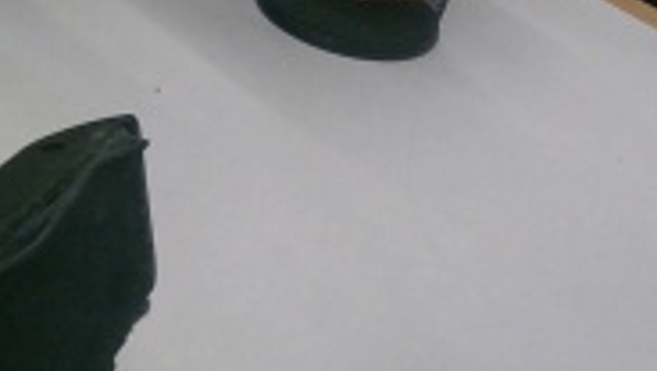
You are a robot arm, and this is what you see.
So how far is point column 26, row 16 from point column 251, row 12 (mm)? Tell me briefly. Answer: Roughly 85 mm in a straight line.
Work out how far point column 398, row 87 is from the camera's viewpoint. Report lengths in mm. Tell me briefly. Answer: About 301 mm.
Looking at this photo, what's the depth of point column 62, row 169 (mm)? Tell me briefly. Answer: Roughly 79 mm.
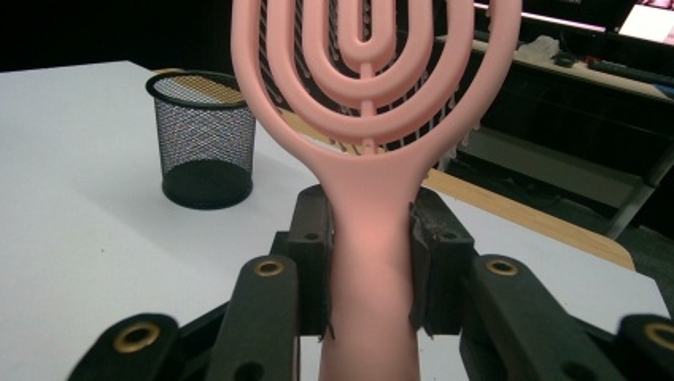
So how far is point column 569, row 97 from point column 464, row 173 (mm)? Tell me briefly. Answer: Roughly 673 mm in a straight line.
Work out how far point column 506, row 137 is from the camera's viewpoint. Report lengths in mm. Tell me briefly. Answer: About 1569 mm.
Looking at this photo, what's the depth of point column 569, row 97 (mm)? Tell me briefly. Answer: Roughly 1425 mm.
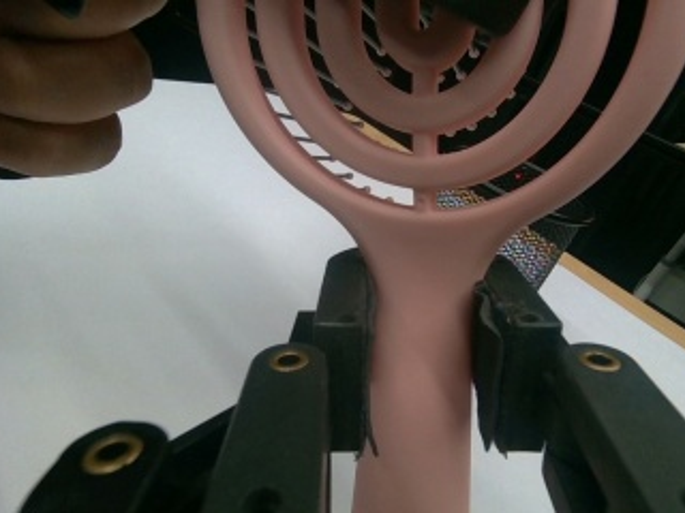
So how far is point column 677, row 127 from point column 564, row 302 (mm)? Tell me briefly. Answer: Roughly 1365 mm in a straight line.
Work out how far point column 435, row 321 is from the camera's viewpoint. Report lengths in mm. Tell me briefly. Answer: About 86 mm.
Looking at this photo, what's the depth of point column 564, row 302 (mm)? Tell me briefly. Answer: Roughly 362 mm.
